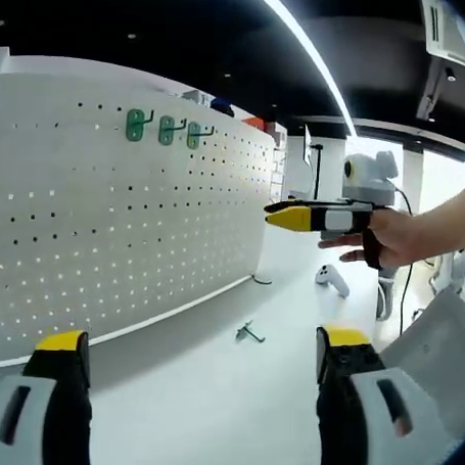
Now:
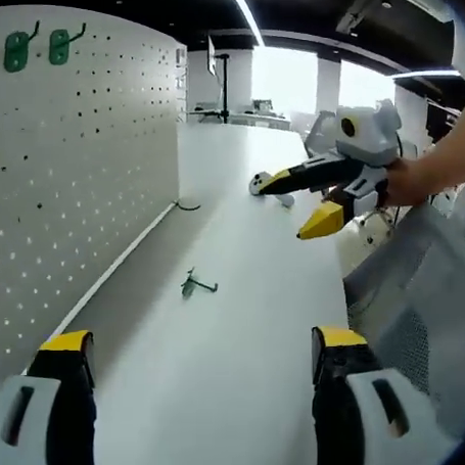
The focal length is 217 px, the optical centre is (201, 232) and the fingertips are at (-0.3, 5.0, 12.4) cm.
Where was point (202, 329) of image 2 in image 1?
[241, 364]
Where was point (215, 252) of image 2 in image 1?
[272, 315]
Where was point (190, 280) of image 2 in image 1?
[245, 329]
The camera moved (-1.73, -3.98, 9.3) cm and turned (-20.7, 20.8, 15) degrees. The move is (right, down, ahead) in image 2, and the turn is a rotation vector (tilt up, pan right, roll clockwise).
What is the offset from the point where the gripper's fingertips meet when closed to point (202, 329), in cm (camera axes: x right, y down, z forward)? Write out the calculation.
In image 1: (241, 364)
Lens distortion: too large to triangulate
Estimated depth ≈ 23.9 cm
Right of the camera ≈ 0.2 cm
Down from the camera ≈ 11.6 cm
Offset = (right, down, depth) - fingertips = (0.2, 11.6, 23.9) - (-0.3, 5.0, 12.4) = (0.5, 6.6, 11.5) cm
Between the fingers? no
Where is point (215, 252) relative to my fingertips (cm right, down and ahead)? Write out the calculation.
In image 1: (272, 315)
Lens distortion: too large to triangulate
Estimated depth ≈ 35.3 cm
Right of the camera = (x - centre x) × depth / focal length = (215 - 201) × 35.3 / 217 = 2.3 cm
Down from the camera = (y - centre y) × depth / focal length = (252 - 232) × 35.3 / 217 = 3.3 cm
Offset = (right, down, depth) - fingertips = (2.3, 3.3, 35.3) - (-0.3, 5.0, 12.4) = (2.6, -1.7, 22.9) cm
Between the fingers? no
